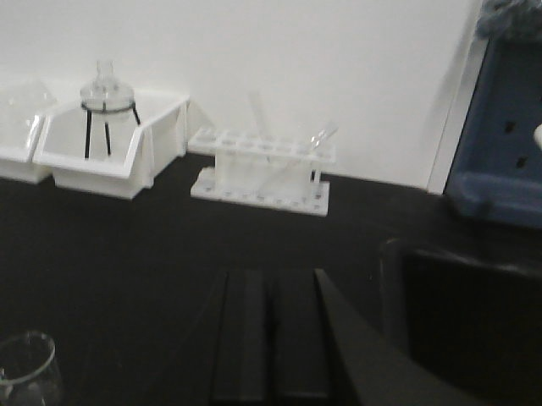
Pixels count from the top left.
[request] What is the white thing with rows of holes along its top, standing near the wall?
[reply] It looks like a rack for holding test tubes.
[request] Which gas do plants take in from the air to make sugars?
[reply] Carbon dioxide
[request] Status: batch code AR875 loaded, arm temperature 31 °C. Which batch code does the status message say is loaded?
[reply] The loaded batch code is AR875.
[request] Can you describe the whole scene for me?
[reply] It looks like a laboratory bench with a dark top set against a pale wall. White open bins, a small glass vessel on a dark stand and a white rack sit towards the back, with a clear glass container at the lower left. A dark basin and part of a blue object are on the right.
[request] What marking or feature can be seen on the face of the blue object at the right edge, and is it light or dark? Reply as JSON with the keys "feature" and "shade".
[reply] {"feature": "small holes or spots", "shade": "dark"}
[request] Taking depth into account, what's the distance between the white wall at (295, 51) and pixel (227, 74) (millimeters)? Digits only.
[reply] 127
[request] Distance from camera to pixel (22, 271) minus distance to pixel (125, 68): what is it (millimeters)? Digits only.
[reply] -279
